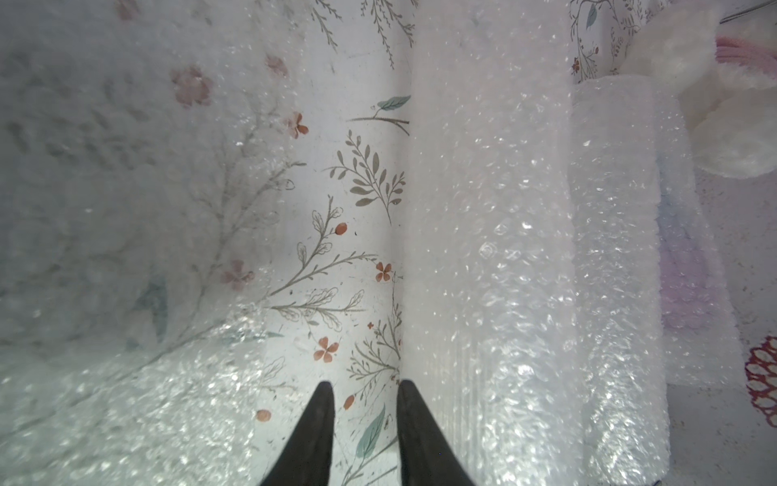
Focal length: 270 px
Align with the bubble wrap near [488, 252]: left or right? right
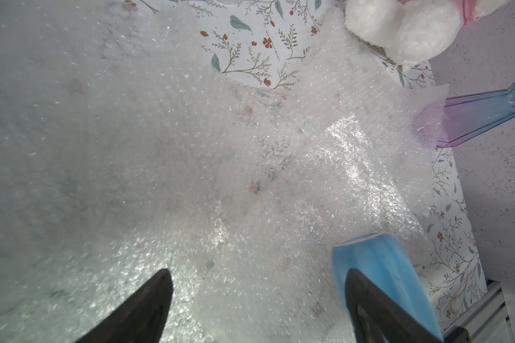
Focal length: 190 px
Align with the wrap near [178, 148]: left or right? left
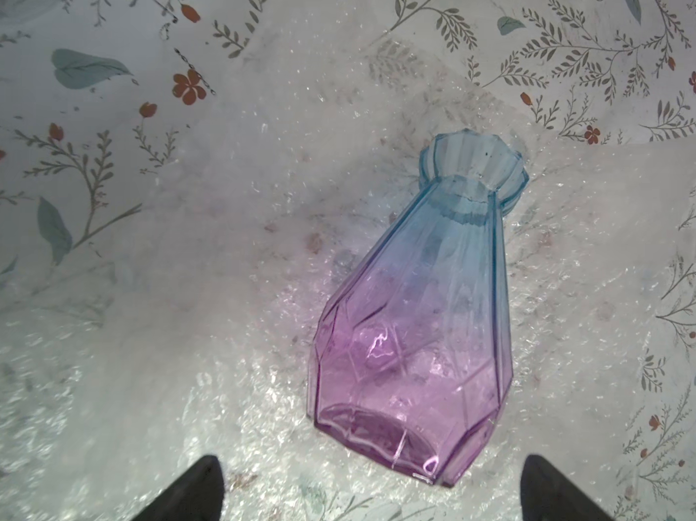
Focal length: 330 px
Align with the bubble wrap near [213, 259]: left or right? left
